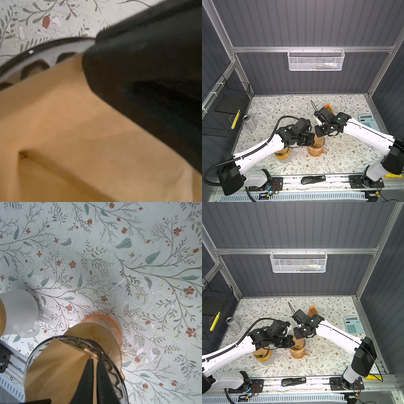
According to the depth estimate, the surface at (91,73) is 87 mm from the camera.
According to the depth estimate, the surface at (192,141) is 75 mm from the camera.
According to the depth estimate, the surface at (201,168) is 77 mm from the camera.
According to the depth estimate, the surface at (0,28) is 229 mm from the camera.
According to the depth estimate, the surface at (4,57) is 233 mm from the camera.
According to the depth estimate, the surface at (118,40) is 75 mm from the camera.
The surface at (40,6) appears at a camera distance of 249 mm.
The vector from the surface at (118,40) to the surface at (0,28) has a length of 183 mm.
